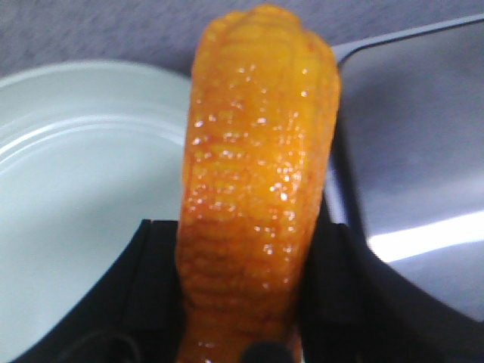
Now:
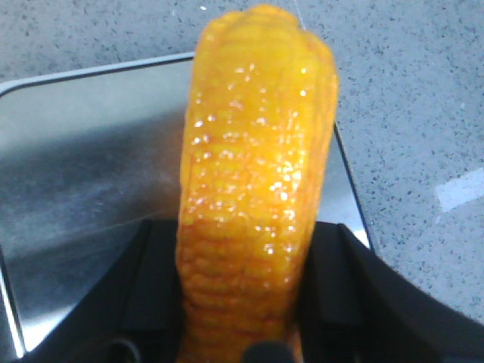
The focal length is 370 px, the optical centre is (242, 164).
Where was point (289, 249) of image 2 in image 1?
moved
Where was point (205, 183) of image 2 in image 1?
moved
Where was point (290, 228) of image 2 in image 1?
moved
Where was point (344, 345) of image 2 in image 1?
on the gripper
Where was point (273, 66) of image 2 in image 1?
moved
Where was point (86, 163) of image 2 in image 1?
[390, 107]
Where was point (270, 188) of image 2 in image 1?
moved
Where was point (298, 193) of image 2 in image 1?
moved
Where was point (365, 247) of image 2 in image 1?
on the gripper
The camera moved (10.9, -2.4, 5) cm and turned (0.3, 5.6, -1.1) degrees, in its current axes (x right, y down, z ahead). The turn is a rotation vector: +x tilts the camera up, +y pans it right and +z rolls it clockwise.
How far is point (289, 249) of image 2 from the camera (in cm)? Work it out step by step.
In image 1: it moved, so can't triangulate
Depth ~ 9.0 cm
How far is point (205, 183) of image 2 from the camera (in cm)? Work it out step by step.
In image 1: it moved, so can't triangulate
Depth ~ 8.8 cm
